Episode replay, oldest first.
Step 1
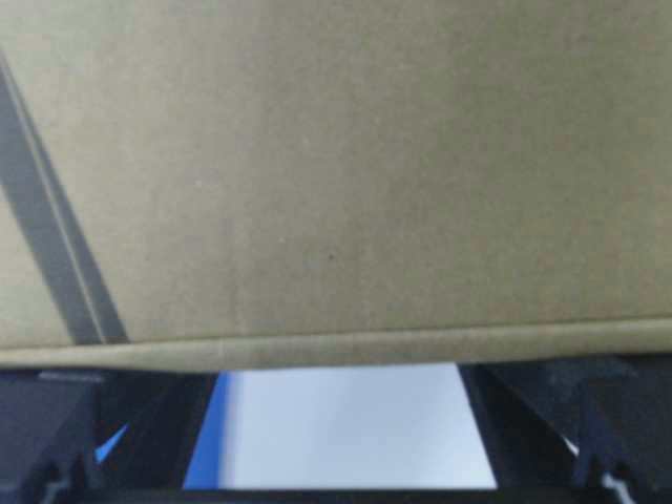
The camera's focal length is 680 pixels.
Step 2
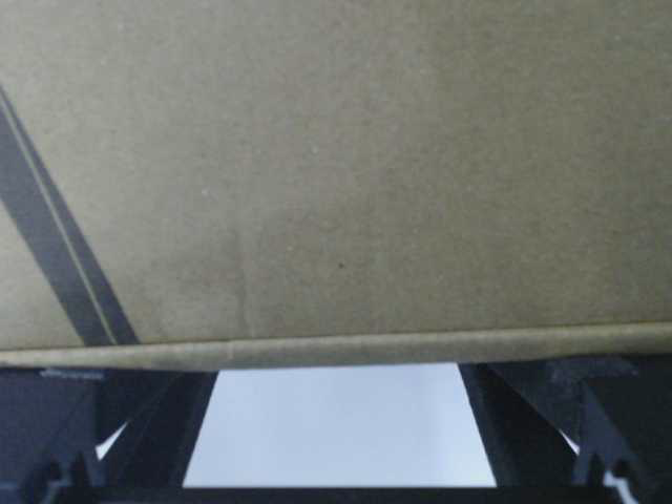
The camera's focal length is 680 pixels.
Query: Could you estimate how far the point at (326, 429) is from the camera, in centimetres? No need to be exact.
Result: roughly 30 cm
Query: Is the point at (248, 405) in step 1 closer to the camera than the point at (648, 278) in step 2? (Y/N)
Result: N
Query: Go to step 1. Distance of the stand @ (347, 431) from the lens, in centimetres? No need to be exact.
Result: roughly 33 cm
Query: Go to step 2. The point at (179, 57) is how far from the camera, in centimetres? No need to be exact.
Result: roughly 8 cm
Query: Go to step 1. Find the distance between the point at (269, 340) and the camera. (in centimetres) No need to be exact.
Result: roughly 10 cm
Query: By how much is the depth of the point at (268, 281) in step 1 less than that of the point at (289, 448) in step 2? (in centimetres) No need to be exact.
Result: 21 cm
